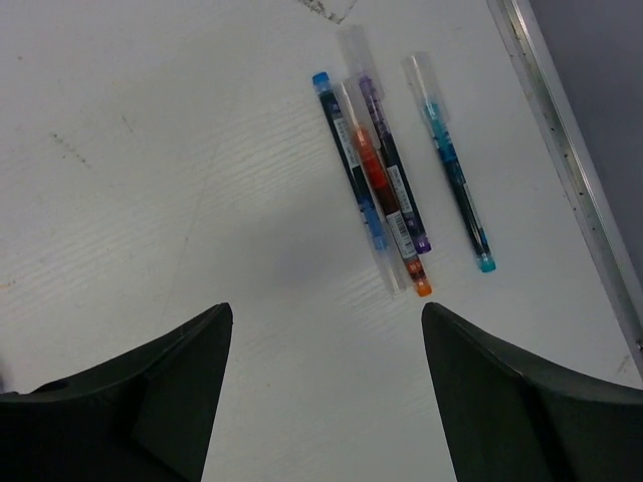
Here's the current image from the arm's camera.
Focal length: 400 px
the blue cap located at x=319, y=79 horizontal offset from tool tip	left: 0.4 cm
the blue cap located at x=319, y=79 forward separation from the jaw tips along the gripper's axis	14.3 cm
